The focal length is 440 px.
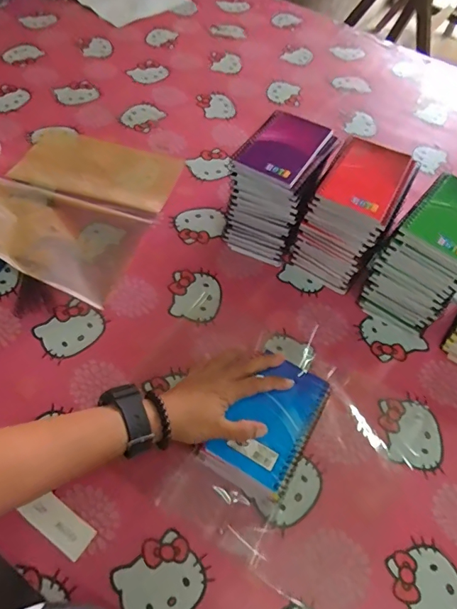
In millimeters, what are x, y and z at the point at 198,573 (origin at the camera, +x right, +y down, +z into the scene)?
(-29, 263, 429)

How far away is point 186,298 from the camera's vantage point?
60.0 centimetres

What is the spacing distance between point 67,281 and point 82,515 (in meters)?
0.293

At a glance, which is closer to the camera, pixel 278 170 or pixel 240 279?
pixel 278 170

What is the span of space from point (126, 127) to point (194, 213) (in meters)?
0.252

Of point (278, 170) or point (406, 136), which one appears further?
point (406, 136)

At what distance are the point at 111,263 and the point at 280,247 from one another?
23.8 cm

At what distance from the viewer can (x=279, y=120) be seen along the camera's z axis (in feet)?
1.922

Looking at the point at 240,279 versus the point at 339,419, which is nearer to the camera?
the point at 339,419

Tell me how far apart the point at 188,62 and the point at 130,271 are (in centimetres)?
55.7

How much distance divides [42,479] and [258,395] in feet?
0.717

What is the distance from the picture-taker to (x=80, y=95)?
84.1 cm

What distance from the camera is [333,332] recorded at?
57.2cm

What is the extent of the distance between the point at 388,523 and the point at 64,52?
1.024 m

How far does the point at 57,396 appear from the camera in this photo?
0.511m

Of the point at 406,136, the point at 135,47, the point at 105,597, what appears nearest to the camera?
the point at 105,597

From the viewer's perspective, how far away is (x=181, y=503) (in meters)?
0.456

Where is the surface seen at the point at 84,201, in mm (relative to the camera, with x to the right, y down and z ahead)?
(-219, -157, 672)

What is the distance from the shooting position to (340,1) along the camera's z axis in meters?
2.408

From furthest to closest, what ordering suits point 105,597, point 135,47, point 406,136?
1. point 135,47
2. point 406,136
3. point 105,597

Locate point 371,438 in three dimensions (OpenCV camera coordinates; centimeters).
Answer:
(16.3, 15.3, 50.0)

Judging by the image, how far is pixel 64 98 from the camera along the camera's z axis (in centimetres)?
82.9

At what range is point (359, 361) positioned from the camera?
22.11 inches
